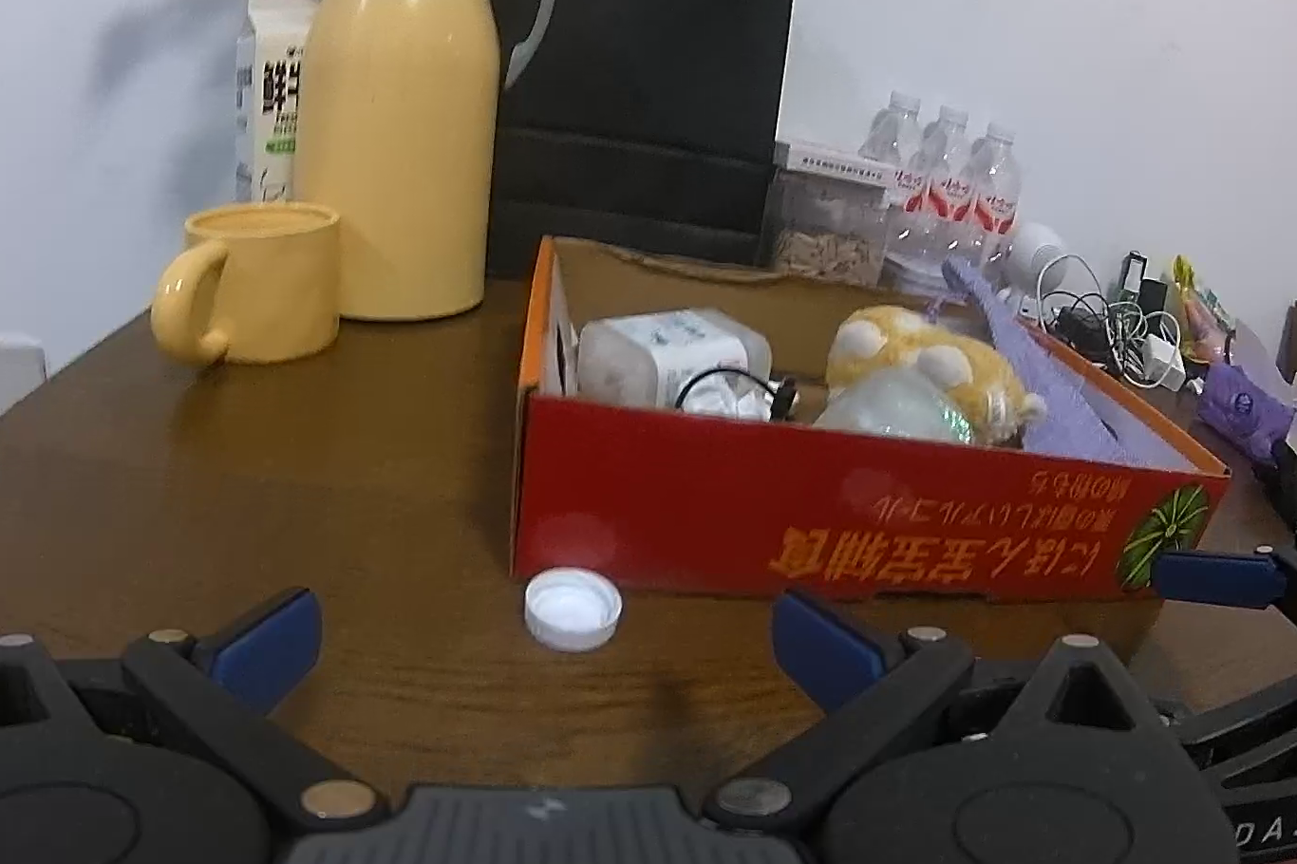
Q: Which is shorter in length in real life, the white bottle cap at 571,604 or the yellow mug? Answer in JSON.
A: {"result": "white bottle cap"}
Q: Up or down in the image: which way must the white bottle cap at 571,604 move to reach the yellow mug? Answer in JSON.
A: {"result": "up"}
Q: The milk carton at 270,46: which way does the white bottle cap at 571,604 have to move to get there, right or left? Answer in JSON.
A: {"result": "left"}
